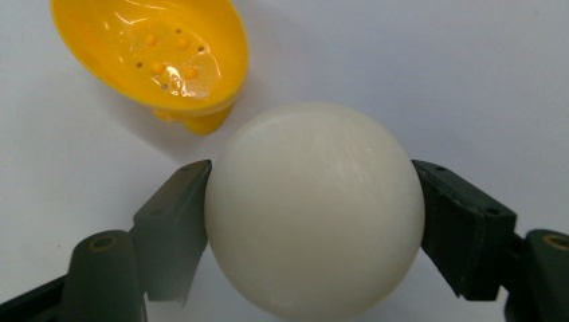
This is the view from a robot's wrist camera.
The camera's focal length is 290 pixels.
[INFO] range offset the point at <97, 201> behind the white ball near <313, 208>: 11 cm.
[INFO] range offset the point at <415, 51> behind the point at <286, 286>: 12 cm.
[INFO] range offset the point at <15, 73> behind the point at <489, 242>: 15 cm.
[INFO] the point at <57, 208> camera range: 18 cm.
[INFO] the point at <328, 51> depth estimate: 20 cm.
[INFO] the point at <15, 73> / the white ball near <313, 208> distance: 26 cm.
